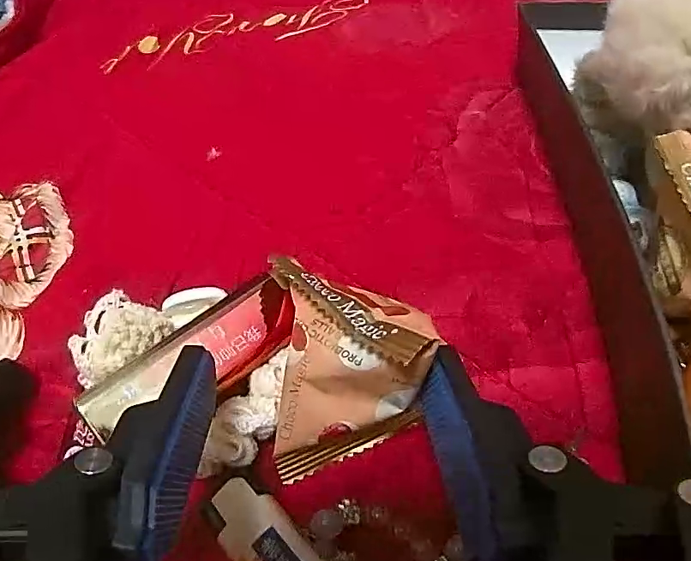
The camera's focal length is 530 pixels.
**Which is farther out, the point at (225,458) or the point at (195,74)?
[A] the point at (225,458)
[B] the point at (195,74)**
B

**Estimate how far the point at (570,396) lies from the point at (79,95) in the physical scene.
[A] 14.7 cm
[B] 31.5 cm**
B

**For this photo, is the point at (79,95) or the point at (92,414) closer to the camera?
[A] the point at (92,414)
[B] the point at (79,95)**
A

**distance from the point at (212,8) to the point at (92,414)?
[A] 74.1 cm
[B] 34.4 cm
[C] 16.0 cm**
B

**What's the z-distance of the point at (328,193) from the camera?
[A] 20.4 cm
[B] 35.5 cm**
A

**Seen from the camera, which is farther off, the point at (212,8) or the point at (570,396)?
[A] the point at (212,8)
[B] the point at (570,396)**
A

**Please give distance of the point at (195,74) from the point at (328,193).
[A] 9.0 cm
[B] 14.4 cm**
B

